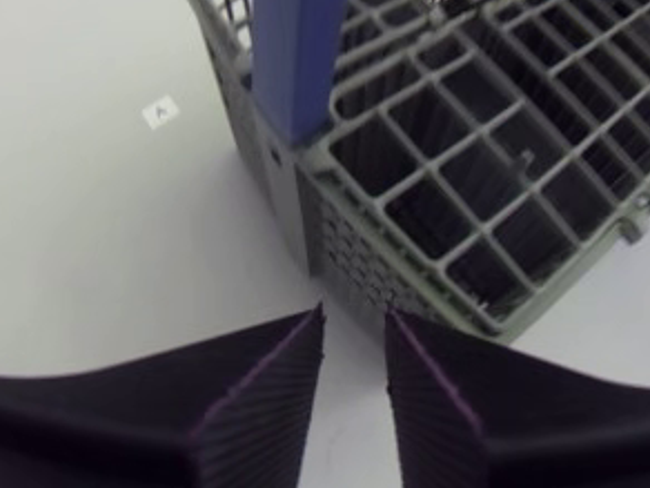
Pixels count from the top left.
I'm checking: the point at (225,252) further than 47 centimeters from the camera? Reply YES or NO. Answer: NO
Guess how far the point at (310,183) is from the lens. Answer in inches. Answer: 5.8 inches
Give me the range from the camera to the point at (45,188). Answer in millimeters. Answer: 245 millimeters
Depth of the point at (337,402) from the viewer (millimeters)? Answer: 213 millimeters
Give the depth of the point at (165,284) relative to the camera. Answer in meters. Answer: 0.230 meters
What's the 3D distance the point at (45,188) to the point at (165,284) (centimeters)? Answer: 9.2 centimeters
